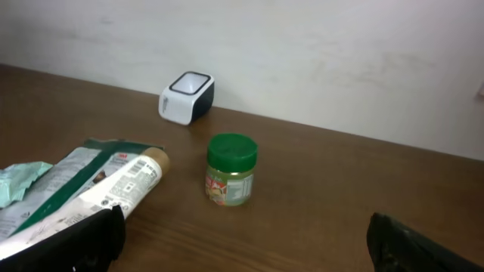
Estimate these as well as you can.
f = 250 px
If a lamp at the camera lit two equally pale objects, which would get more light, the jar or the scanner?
the jar

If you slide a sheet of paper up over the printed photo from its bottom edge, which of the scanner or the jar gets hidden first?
the jar

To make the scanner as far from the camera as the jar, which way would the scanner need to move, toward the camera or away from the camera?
toward the camera

